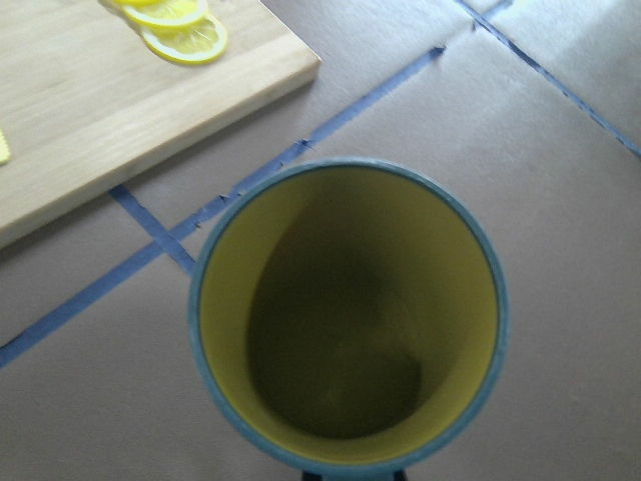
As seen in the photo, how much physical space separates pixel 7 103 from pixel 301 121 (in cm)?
19.0

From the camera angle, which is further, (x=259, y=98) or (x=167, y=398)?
(x=259, y=98)

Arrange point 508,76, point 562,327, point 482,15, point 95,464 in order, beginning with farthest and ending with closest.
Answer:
point 482,15
point 508,76
point 562,327
point 95,464

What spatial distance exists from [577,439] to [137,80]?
36.9cm

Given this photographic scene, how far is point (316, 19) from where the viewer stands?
413 mm

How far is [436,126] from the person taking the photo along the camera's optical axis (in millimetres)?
391

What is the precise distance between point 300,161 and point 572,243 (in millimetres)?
225

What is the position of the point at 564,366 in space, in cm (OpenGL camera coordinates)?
(16.6, -8.4, -31.7)

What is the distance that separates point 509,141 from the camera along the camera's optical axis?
406mm

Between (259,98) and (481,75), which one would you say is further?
(481,75)

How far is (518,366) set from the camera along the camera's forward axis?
0.307m

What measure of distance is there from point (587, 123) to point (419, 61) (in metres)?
0.176

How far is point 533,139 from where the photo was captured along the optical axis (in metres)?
0.416

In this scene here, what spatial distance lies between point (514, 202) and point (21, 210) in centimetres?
34.1

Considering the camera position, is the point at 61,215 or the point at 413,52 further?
the point at 413,52

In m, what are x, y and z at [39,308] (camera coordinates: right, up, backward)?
(-0.150, -0.035, -0.248)

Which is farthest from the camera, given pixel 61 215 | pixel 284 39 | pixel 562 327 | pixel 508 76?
pixel 508 76

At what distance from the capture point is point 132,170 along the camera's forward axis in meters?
0.290

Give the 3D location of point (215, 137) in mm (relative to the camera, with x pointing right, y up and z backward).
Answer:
(-74, 74, -326)

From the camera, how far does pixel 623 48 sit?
1.735 feet

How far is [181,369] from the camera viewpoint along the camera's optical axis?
0.831 ft

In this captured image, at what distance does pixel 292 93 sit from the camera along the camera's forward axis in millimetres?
365

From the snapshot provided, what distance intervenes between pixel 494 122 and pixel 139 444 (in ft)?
1.203
